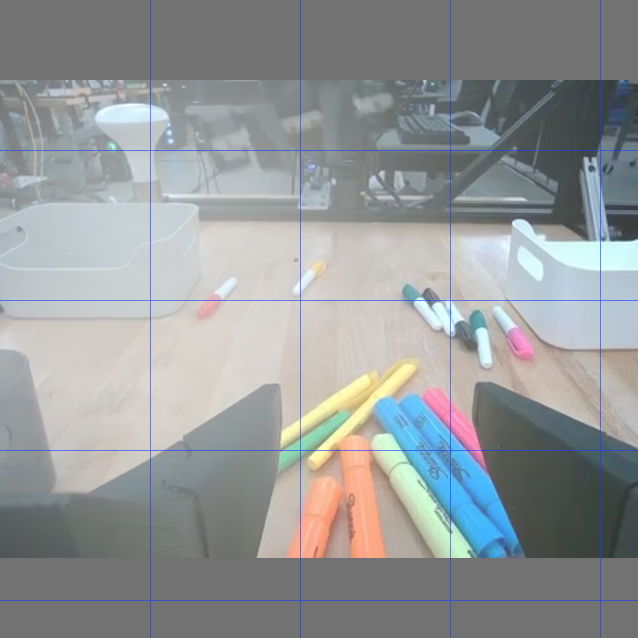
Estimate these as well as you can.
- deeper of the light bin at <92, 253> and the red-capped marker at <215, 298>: light bin
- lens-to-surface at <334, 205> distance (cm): 73
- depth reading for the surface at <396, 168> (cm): 105
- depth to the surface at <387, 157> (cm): 105
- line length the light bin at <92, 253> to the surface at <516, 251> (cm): 49
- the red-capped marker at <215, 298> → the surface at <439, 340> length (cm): 23
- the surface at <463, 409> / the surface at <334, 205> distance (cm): 50
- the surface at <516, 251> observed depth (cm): 44
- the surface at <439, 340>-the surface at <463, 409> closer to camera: surface at <463, 409>
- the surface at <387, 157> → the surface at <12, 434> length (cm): 99
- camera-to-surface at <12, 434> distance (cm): 23
